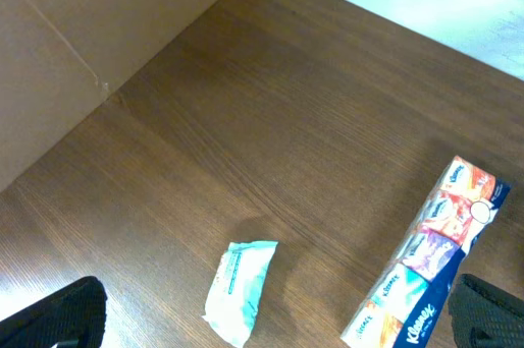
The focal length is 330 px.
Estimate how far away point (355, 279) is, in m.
0.423
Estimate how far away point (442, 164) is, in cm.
47.8
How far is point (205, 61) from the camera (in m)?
0.591
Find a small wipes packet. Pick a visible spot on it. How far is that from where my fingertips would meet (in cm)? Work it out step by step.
Where the fingertips would meet: at (286, 294), depth ≈ 9.5 cm
Small wipes packet: at (236, 289), depth ≈ 38.7 cm
Ahead = object depth - fingertip depth = 38.7 - 9.5 = 29.2 cm
Right of the fingertips ≈ -6.2 cm
Down from the fingertips ≈ 9.7 cm
Distance = sqrt(ahead^2 + right^2 + down^2) = sqrt(29.2^2 + (-6.2)^2 + 9.7^2) = 31.4 cm
